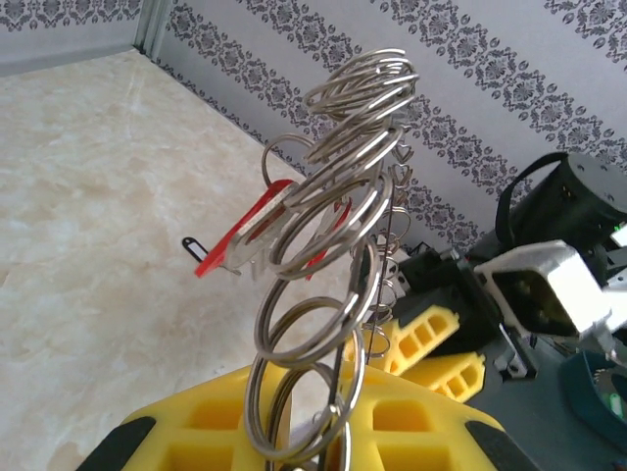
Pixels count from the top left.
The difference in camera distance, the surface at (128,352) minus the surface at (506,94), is -0.244 metres.
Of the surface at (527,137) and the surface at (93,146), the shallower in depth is the surface at (93,146).
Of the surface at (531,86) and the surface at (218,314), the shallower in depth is the surface at (218,314).
